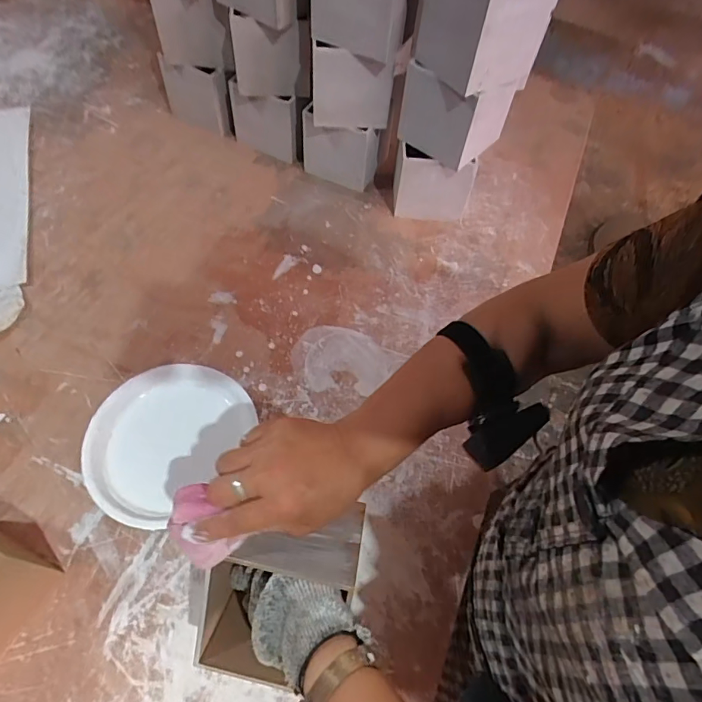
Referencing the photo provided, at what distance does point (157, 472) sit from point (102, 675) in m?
0.180

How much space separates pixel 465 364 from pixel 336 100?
1.574 feet

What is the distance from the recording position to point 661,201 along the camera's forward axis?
67.59 inches

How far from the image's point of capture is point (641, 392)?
8.82 inches

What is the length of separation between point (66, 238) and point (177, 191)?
178 mm

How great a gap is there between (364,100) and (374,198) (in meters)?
0.148

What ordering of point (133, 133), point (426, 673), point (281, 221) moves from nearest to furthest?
1. point (426, 673)
2. point (281, 221)
3. point (133, 133)

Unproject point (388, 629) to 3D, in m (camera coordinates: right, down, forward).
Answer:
(0.037, 0.271, 0.451)

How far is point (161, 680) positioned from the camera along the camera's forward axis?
420 millimetres

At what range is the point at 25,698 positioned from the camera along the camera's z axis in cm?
40.6

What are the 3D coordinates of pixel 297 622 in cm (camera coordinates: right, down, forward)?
(-3.7, 18.7, 31.9)

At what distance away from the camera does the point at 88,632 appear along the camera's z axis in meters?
0.435

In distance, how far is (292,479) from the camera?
306mm

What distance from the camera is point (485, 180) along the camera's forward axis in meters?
0.788

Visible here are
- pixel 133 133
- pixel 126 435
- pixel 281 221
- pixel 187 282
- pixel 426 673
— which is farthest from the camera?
pixel 133 133

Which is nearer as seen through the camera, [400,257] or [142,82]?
[400,257]

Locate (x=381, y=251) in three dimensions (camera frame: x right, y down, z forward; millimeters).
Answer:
(46, -153, 708)

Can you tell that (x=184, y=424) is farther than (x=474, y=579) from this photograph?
Yes

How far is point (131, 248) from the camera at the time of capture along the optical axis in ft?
2.222

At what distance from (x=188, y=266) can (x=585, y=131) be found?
2.573 ft

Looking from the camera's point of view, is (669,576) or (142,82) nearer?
(669,576)

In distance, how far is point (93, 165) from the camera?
0.754 metres

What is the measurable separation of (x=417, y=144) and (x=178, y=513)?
22.04 inches
